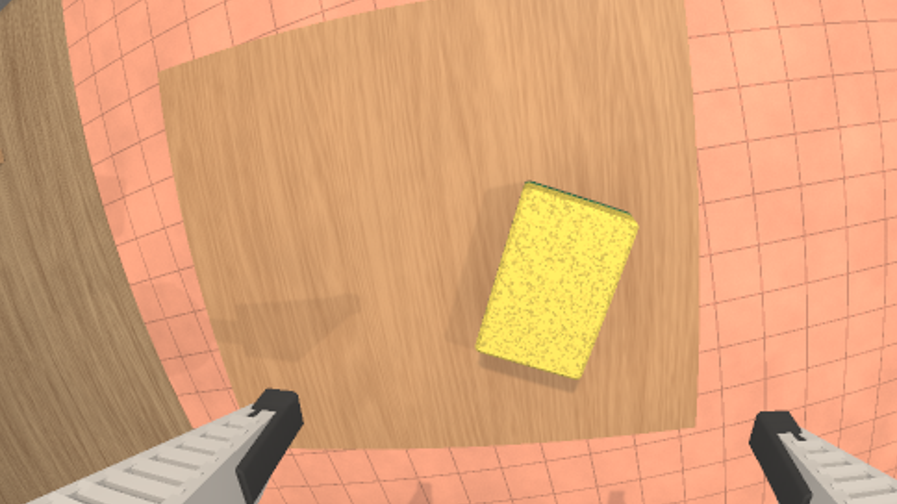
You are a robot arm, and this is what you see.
In this wrist-cam shot, is the surface at (x=831, y=171) right of the fingers?
=> Yes.
Fingertips to the sponge near (x=555, y=280), what's the distance?
=> 156 mm.
Give the lateral move that would center the gripper on the surface at (x=336, y=497).
=> 145 mm to the left.
Along the viewing direction, how far away is the surface at (x=336, y=497)?
=> 355 mm.
Is the surface at (x=831, y=171) still farther away than 380 mm along the line the tool tip is pointing?
=> No.
